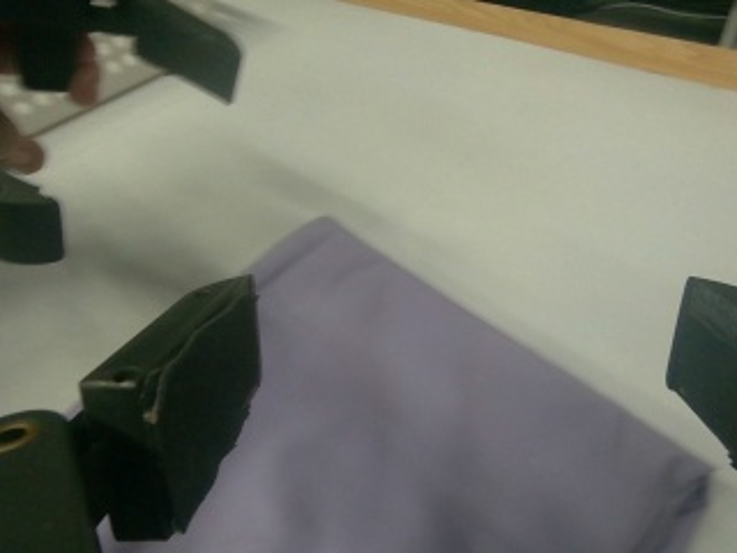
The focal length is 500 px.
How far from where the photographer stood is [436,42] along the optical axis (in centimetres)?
42.3

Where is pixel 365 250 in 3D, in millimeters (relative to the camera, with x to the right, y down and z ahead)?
(-1, -15, 279)

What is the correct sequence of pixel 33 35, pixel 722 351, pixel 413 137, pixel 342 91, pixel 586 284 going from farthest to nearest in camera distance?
pixel 342 91, pixel 413 137, pixel 586 284, pixel 33 35, pixel 722 351

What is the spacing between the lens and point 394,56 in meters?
0.42

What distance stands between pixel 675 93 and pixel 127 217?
374mm

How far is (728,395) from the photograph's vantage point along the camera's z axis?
0.07 metres

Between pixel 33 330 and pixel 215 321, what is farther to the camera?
pixel 33 330

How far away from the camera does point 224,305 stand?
3.25 inches

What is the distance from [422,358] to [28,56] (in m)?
0.19

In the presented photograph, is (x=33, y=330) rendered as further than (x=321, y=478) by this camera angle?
Yes

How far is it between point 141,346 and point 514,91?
349 millimetres

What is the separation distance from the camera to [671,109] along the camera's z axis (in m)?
0.31

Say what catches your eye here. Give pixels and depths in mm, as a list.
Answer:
- cloth (411, 438): 205 mm

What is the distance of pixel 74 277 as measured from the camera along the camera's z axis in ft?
1.00

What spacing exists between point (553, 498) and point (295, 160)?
0.26m

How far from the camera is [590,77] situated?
13.87 inches

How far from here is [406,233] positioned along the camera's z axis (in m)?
0.28

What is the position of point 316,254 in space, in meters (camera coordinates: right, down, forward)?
(-0.028, -0.012, 0.283)
